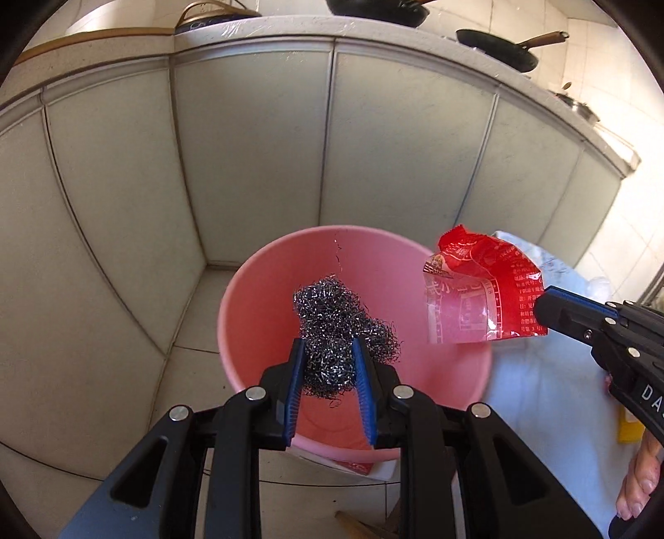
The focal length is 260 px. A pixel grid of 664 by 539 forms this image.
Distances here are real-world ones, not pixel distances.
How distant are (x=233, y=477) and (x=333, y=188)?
64.5cm

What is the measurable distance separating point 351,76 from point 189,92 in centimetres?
37.5

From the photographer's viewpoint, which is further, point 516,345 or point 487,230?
point 487,230

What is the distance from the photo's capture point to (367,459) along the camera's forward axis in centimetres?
12.1

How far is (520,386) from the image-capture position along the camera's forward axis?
0.515ft

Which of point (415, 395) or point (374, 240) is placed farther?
point (374, 240)

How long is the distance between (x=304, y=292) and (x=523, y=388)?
19.4 cm

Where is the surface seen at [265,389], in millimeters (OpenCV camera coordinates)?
(-23, 38, 83)

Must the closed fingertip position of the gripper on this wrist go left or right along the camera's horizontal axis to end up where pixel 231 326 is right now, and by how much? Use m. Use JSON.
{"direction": "left", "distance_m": 0.074}

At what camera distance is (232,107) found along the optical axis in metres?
0.46

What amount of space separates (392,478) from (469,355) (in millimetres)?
479

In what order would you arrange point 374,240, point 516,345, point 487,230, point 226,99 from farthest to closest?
point 487,230, point 226,99, point 374,240, point 516,345

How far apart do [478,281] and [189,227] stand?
2.431 ft

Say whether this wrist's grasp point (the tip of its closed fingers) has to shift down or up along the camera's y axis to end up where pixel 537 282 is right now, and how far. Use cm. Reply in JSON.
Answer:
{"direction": "up", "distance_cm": 3.4}

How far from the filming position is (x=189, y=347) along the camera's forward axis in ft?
2.04

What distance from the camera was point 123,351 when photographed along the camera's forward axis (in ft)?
1.24

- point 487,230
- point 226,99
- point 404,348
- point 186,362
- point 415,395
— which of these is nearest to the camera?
point 415,395

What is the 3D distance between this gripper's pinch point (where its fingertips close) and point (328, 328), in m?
0.01

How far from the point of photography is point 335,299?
0.15m

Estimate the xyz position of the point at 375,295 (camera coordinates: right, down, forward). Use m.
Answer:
(0.056, 0.016, 0.315)

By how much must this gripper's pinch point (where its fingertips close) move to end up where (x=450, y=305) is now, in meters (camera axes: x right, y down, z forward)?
(0.080, -0.019, 0.026)

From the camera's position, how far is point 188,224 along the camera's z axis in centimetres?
64.8

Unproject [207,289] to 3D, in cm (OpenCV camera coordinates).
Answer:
(-39.3, 2.4, 76.0)

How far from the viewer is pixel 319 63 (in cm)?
39.0

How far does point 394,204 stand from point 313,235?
461mm

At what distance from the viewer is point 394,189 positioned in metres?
0.62

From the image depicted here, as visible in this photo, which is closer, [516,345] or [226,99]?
[516,345]
